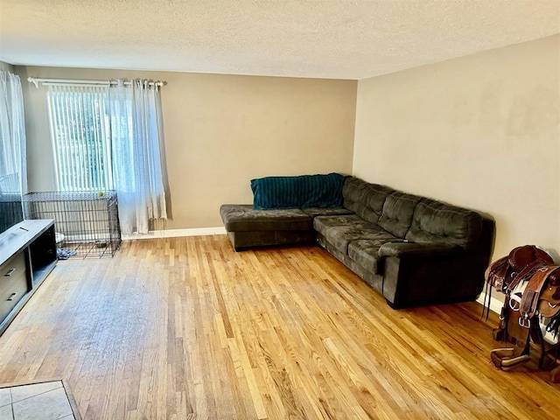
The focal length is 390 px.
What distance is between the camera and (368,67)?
4184 mm

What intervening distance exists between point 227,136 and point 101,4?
309 cm

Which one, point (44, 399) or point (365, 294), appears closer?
point (44, 399)

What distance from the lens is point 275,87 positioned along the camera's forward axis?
5.18 metres

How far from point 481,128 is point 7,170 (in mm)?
4488

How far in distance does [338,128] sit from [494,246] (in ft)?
9.32

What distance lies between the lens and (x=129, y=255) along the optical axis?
4.55m

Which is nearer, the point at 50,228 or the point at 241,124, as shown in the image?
the point at 50,228

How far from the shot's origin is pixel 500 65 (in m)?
3.11

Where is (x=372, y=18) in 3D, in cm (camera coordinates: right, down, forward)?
(53, -110, 226)

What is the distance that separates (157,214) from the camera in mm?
5055

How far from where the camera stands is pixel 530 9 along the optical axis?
2.06 metres

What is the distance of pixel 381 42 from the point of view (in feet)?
9.44

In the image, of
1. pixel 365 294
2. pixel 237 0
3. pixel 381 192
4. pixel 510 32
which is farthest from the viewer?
pixel 381 192

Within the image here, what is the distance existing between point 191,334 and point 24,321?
1315 mm

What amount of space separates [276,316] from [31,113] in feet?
12.3

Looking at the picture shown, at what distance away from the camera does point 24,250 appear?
3316 millimetres

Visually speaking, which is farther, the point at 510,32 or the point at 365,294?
the point at 365,294

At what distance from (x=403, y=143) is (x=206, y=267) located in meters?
2.60

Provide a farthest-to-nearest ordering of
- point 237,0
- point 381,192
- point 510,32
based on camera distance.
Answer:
point 381,192
point 510,32
point 237,0

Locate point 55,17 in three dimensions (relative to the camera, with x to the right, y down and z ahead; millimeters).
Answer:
(-1341, -1147, 2336)

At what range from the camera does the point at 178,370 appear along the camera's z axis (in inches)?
95.8

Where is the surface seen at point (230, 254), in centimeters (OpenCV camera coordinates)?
(-59, 53, 465)
